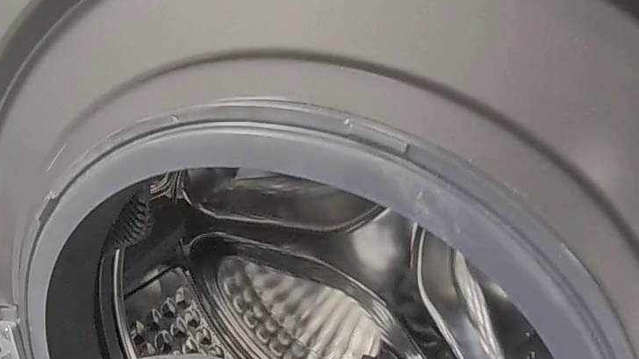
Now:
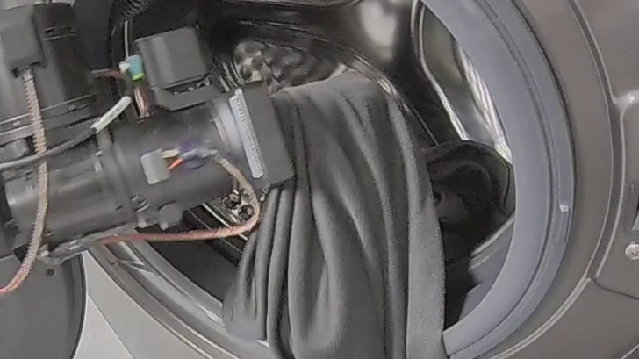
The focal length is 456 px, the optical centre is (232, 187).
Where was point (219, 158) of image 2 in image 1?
moved
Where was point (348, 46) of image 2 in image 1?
[340, 269]
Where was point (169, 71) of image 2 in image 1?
moved
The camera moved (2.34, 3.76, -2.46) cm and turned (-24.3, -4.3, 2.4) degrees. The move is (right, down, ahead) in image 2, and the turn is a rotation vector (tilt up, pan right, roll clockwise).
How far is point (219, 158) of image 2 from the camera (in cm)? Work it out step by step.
Match in image 1: it moved, so can't triangulate
Estimated depth ≈ 22.8 cm
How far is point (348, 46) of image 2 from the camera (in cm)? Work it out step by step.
Match in image 1: (340, 269)
Lens distortion: too large to triangulate
Estimated depth ≈ 46.0 cm
